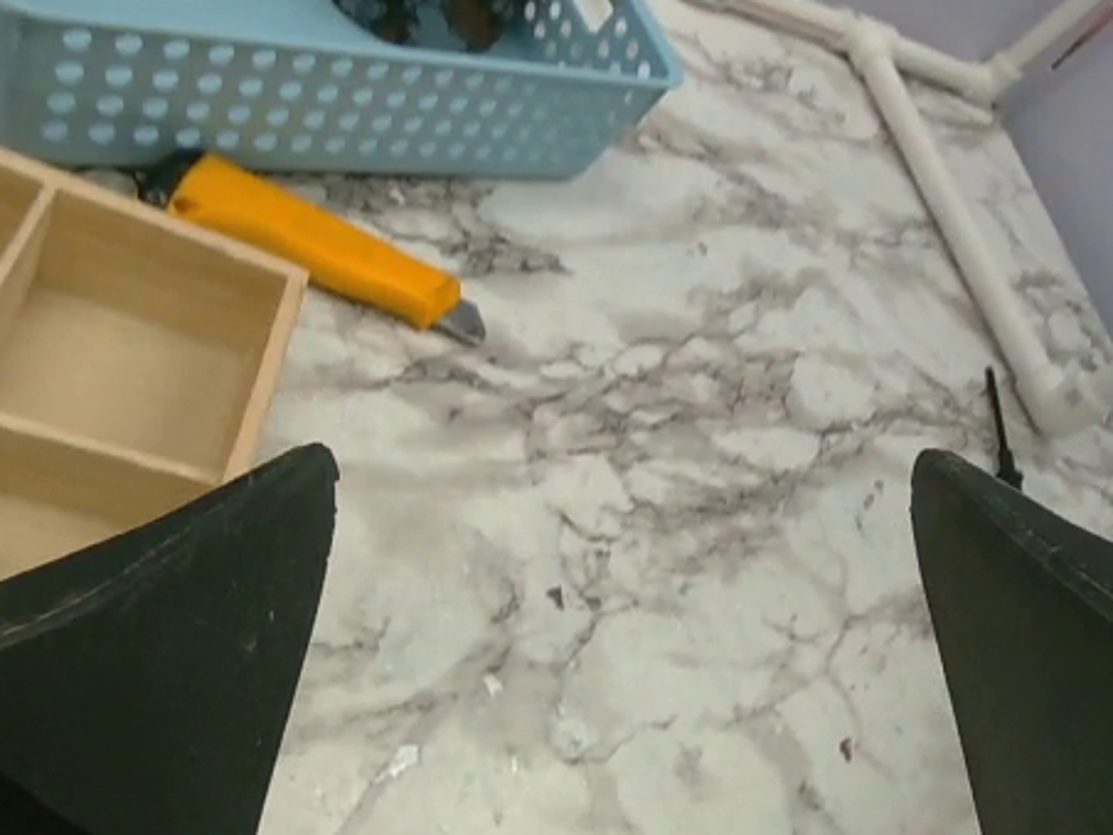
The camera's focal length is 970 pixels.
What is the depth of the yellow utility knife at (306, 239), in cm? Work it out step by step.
Actual size ≈ 14.3 cm
Edges: (155, 165), (484, 327)
Size in pixels = √((484 − 155)² + (327 − 165)²) = 367 px
Distance from the camera = focal length × actual size ÷ size in pixels = 970 × 14.3 ÷ 367 = 37.8 cm
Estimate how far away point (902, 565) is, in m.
0.514
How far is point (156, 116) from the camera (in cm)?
34.6
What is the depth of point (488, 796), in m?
0.325
